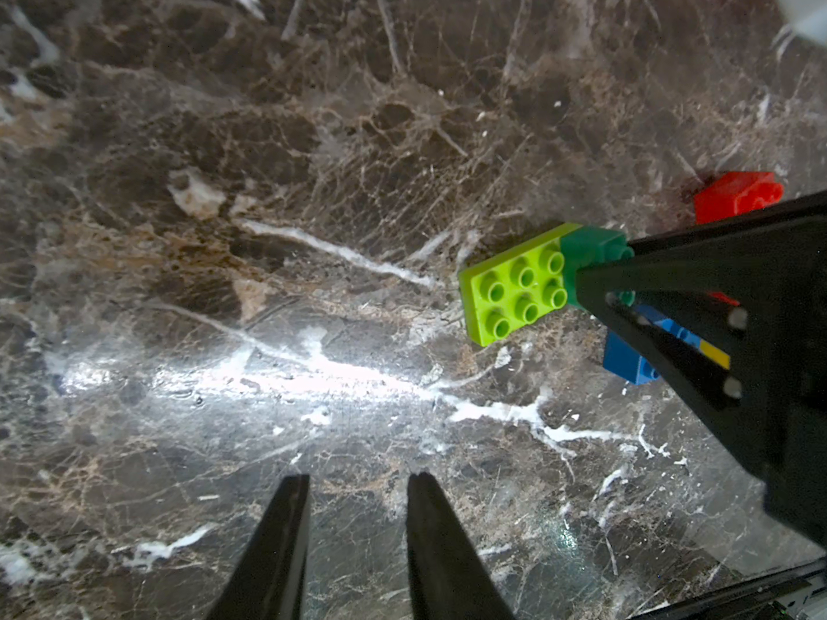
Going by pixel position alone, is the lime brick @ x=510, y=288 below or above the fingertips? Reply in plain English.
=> In the image, the lime brick @ x=510, y=288 is above the fingertips.
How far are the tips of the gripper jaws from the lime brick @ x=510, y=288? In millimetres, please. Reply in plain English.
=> The Euclidean distance from the gripper fingertips to the lime brick @ x=510, y=288 is 106 millimetres.
